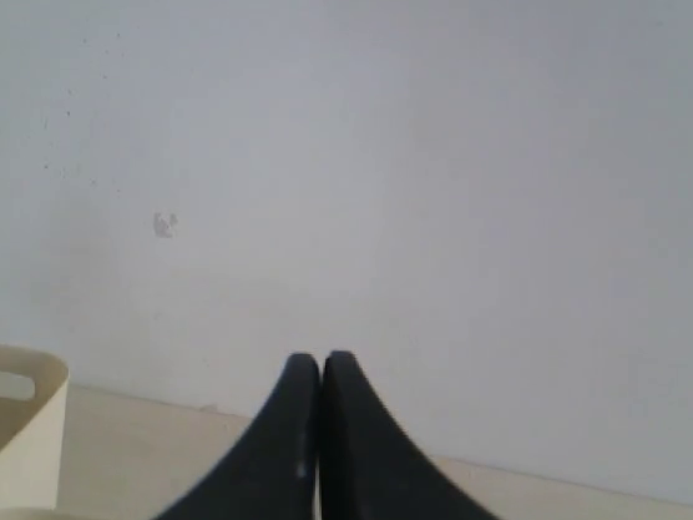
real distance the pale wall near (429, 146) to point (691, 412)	382mm
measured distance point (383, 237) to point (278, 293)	136mm
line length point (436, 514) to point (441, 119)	559mm
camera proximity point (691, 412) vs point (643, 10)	point (643, 10)
